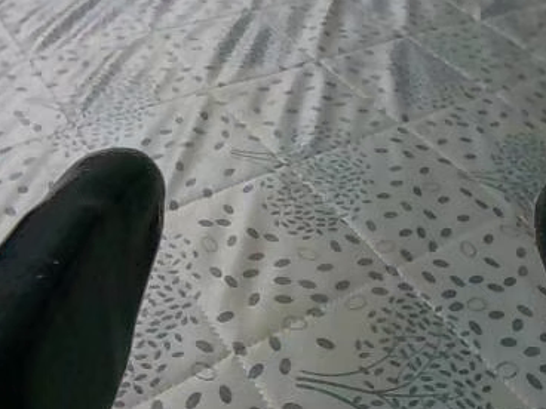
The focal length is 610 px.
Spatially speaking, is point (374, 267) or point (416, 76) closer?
point (374, 267)

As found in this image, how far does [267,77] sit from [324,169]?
0.114 metres

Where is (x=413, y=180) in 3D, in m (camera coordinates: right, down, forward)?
(0.090, -0.016, 0.386)

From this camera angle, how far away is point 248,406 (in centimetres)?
27.3

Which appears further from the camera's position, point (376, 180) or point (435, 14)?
point (435, 14)

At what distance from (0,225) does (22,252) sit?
301 mm

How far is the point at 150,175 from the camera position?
10.1 centimetres

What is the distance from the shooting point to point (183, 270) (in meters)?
0.326

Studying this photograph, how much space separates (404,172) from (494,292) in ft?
0.337

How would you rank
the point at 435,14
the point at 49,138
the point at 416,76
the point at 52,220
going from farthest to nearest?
the point at 435,14
the point at 416,76
the point at 49,138
the point at 52,220

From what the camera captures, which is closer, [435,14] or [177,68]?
[177,68]

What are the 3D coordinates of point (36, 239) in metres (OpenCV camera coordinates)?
(-0.027, 0.004, 0.074)

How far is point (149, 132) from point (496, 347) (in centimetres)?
25.3

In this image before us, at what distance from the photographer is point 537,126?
440 millimetres

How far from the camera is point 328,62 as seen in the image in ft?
1.605

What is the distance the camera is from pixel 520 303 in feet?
1.044

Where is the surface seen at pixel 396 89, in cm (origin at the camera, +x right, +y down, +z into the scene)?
(9.6, -8.9, 46.4)

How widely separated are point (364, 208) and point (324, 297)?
72 millimetres

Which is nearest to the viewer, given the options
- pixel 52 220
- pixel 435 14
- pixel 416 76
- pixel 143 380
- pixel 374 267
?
pixel 52 220

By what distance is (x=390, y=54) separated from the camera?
50.5cm

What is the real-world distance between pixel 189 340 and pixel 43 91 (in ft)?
0.792

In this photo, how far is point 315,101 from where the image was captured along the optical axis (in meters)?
0.448

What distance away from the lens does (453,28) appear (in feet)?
1.798
